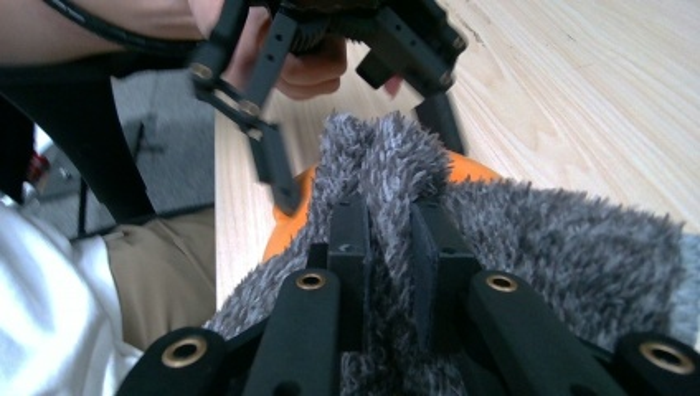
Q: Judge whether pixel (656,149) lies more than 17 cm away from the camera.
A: yes
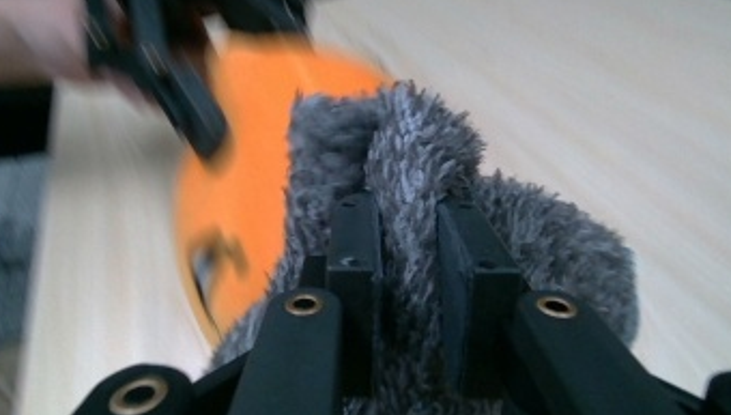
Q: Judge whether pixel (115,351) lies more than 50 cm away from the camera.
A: no
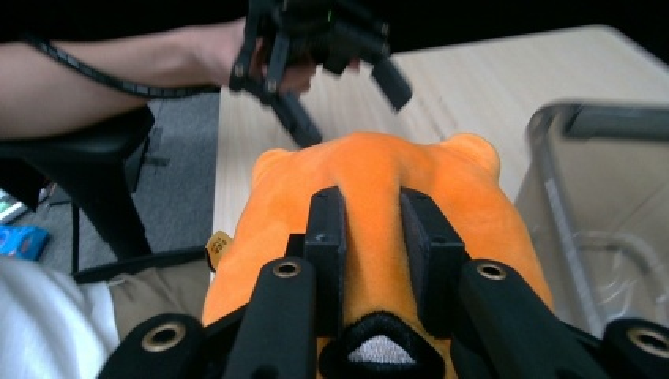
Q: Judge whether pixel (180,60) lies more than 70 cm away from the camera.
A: no
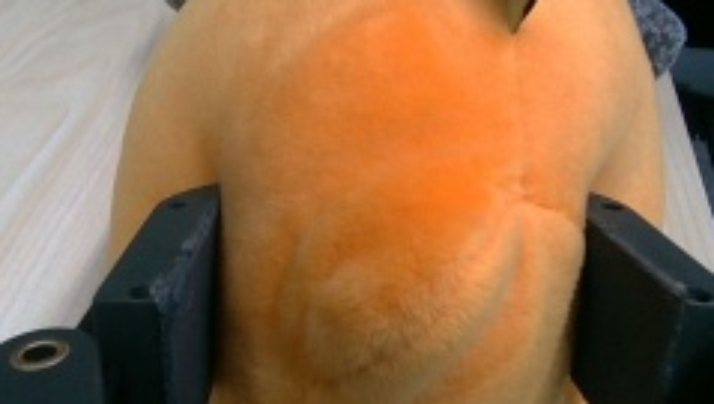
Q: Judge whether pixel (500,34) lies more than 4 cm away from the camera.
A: yes
